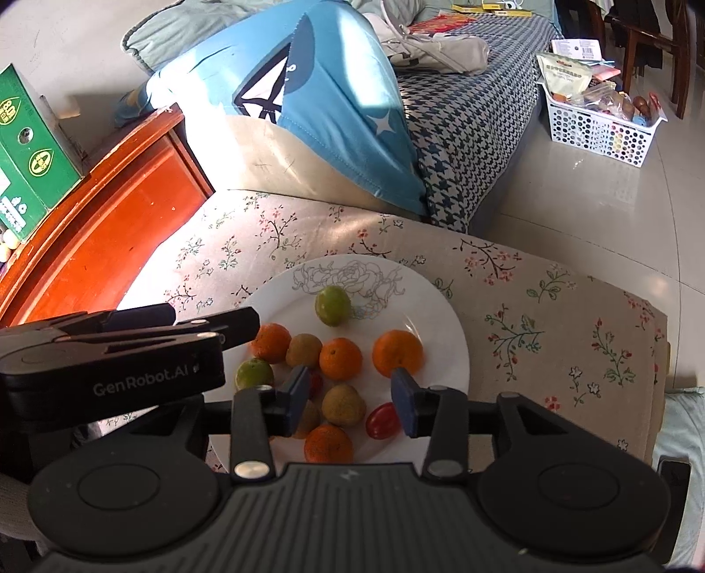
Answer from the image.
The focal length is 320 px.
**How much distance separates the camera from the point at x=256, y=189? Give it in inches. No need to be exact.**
16

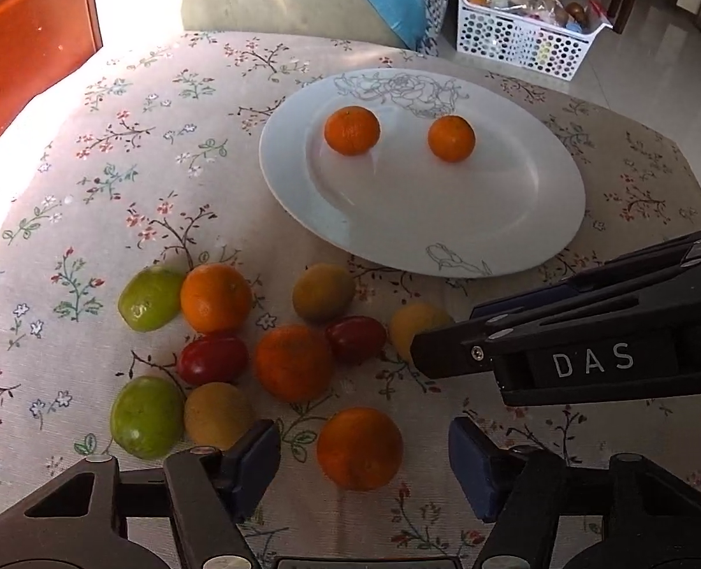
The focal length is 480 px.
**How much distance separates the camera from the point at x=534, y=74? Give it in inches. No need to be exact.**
45

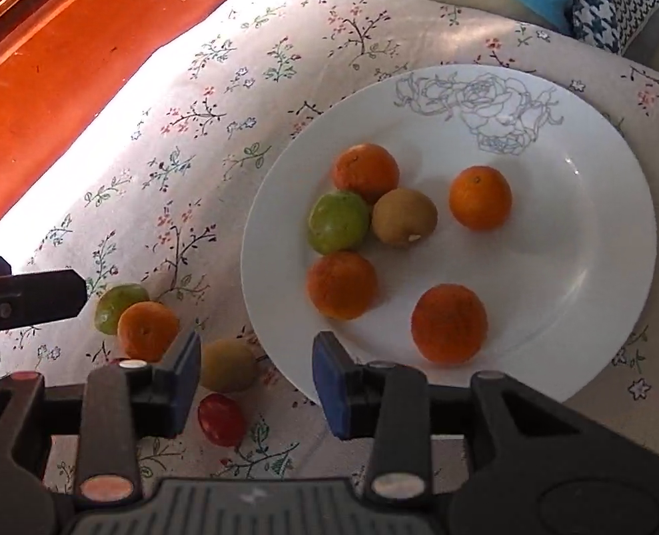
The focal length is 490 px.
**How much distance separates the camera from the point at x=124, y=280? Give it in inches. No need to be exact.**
11

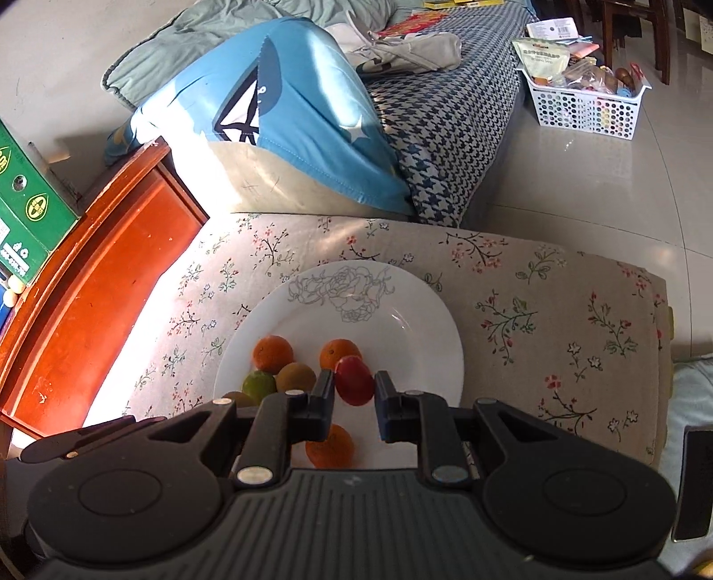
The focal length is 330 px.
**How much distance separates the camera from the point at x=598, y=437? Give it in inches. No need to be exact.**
6

